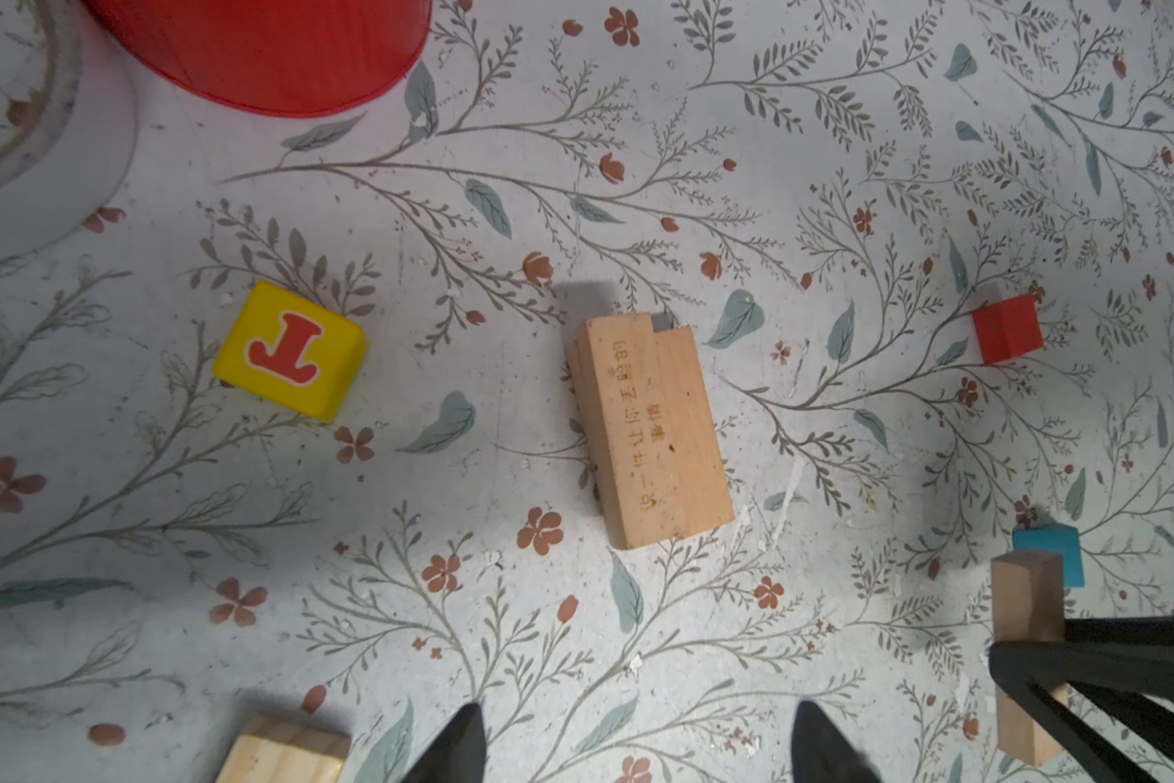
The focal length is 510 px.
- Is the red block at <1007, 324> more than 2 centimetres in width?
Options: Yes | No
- Yes
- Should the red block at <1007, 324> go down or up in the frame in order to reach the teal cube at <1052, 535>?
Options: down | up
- down
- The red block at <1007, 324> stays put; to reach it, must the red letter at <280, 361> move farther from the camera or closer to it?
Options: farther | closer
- farther
